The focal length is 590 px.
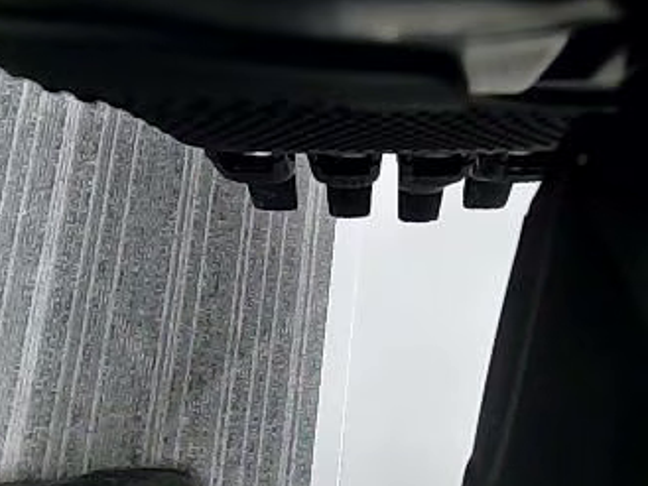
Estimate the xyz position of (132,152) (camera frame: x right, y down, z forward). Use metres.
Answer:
(-0.198, -0.093, 0.657)

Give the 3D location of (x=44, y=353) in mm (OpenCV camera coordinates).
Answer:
(-266, 107, 586)

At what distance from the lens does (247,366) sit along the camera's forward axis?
638mm

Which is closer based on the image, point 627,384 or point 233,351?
point 627,384

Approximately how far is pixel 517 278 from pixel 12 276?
24.43 inches

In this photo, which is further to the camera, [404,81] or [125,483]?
[125,483]

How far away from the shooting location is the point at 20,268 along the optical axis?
1.967ft

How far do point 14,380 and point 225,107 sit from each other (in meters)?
0.596

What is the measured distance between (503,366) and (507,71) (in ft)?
0.097

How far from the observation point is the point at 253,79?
0.059 metres

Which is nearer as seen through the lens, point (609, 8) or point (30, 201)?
point (609, 8)

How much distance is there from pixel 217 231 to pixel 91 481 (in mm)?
278

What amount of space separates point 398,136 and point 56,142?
2.079 ft

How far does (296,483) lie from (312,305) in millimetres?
196

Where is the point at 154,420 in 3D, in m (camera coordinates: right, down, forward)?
(-0.170, 0.179, 0.600)

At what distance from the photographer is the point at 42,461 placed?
0.563 metres

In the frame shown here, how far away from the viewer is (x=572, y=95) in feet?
0.183

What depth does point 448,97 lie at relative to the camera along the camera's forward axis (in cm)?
5.7

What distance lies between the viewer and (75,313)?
0.603 meters

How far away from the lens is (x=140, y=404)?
1.967 feet

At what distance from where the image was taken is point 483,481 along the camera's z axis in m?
0.062
